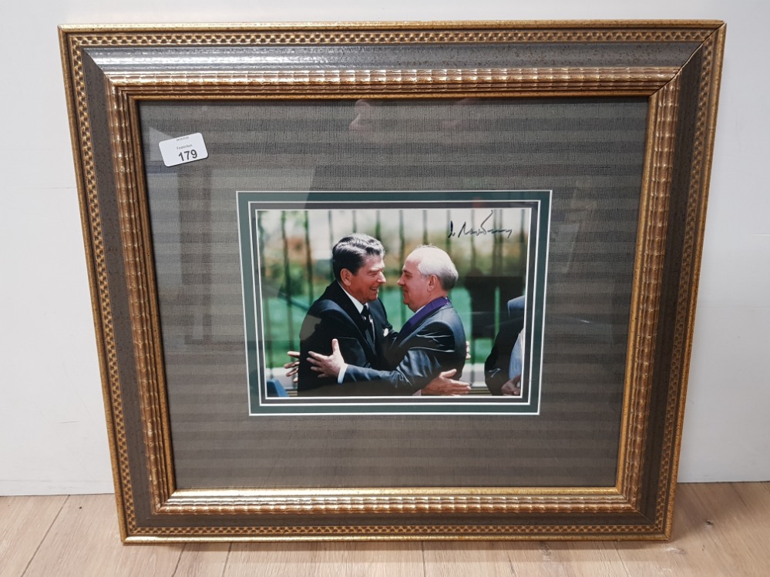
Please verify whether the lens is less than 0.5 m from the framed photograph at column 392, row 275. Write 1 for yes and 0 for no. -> 0
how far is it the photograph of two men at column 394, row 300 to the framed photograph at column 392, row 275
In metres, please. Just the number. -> 0.024
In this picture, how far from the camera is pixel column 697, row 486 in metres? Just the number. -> 0.782
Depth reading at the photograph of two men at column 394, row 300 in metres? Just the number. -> 0.661
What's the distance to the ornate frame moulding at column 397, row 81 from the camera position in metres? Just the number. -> 0.608
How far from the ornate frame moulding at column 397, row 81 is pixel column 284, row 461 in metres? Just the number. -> 0.369
